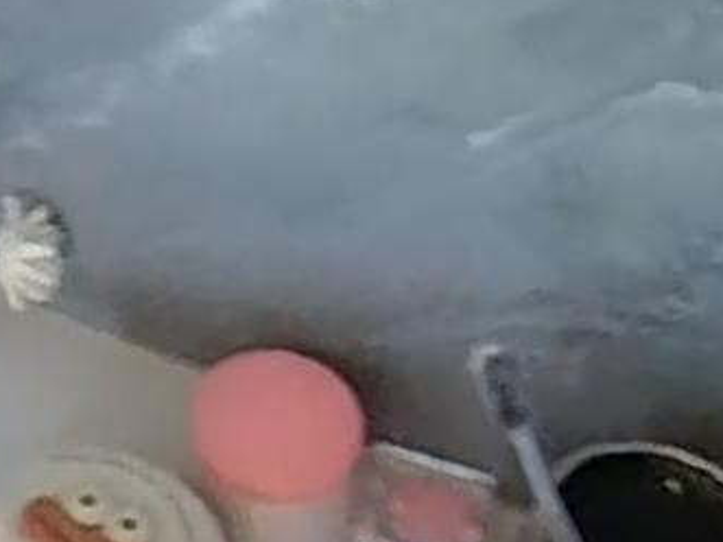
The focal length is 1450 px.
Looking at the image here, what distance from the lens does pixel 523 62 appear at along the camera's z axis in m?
0.44

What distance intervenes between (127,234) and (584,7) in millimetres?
207

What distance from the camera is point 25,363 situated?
0.57 m

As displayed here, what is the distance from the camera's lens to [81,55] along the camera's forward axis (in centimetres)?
50.3

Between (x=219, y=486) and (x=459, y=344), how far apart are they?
3.80 inches

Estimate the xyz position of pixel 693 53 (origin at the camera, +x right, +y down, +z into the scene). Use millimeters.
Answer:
(87, -59, 418)

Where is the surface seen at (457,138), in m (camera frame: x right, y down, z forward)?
(0.028, -0.041, 0.463)

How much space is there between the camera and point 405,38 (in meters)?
0.44

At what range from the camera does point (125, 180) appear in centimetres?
53.5

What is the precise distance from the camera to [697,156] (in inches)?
17.31

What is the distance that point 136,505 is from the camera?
0.47 meters

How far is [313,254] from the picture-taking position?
52.2cm

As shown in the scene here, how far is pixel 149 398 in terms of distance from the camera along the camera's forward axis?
553 millimetres

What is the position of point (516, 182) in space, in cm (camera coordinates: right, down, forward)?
(4.6, -2.8, 46.7)
